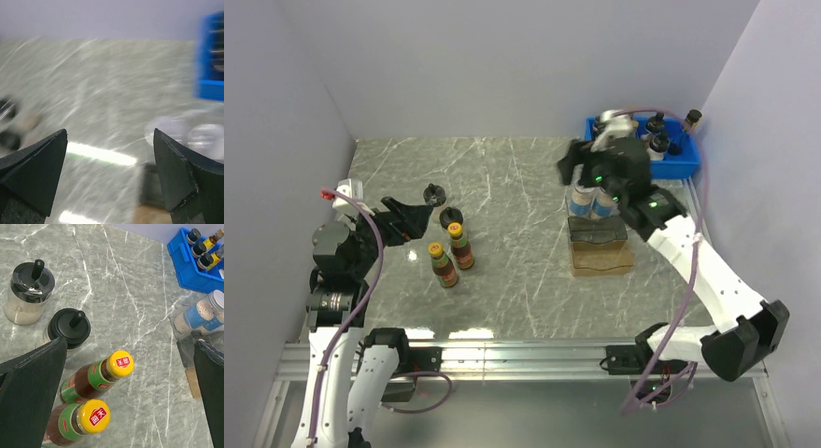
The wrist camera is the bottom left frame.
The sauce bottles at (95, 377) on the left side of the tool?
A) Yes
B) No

A) Yes

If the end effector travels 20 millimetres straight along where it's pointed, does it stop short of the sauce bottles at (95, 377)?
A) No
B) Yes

B) Yes

